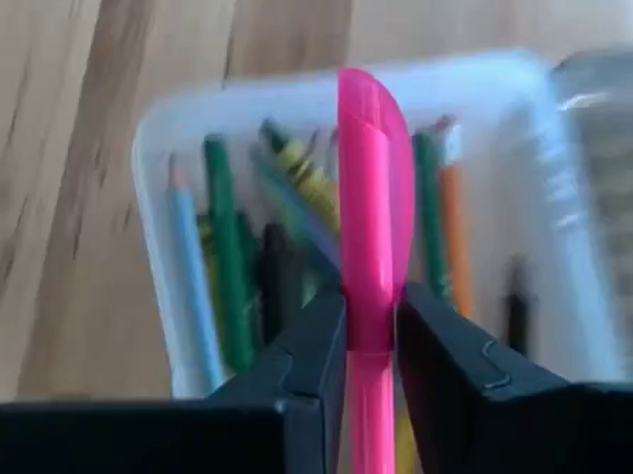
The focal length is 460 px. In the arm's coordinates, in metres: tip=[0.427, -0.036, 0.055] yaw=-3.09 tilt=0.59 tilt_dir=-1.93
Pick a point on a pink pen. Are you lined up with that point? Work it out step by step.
Pink pen: at (368, 178)
Where the gripper would land: (369, 298)
Offset right in the picture ≈ -0.005 m
Offset up in the picture ≈ 0.025 m
Picture right, in the arm's axes = (cos(yaw), sin(yaw)) = (cos(-3.09), sin(-3.09)) = (-0.999, -0.052)
Picture up, in the arm's axes = (-sin(yaw), cos(yaw)) = (0.052, -0.999)
Move = offset right × picture right + offset up × picture up = -0.005 × (-0.999, -0.052) + 0.025 × (0.052, -0.999) = (0.006, -0.025) m
Target = tip + move = (0.427, -0.036) + (0.006, -0.025) = (0.433, -0.061) m
Length of the move = √(0.006² + (-0.025)²) = 0.026 m
Lined up (within 0.02 m)? 0.026 ≥ 0.02, so no
